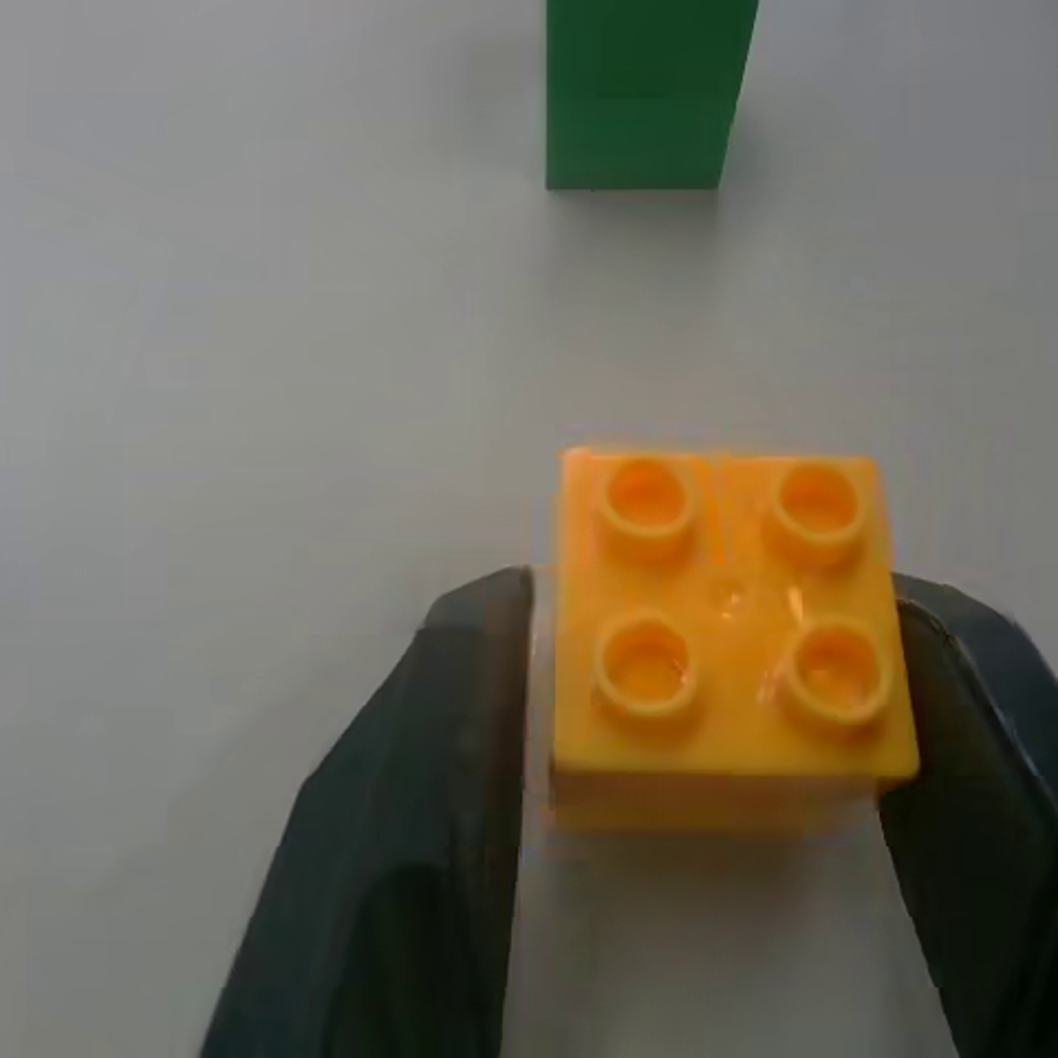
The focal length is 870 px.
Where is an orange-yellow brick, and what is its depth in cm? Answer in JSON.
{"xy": [735, 688], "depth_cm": 7.8}
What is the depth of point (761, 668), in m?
0.079
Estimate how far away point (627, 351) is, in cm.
13.3
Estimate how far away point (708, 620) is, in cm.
8.1
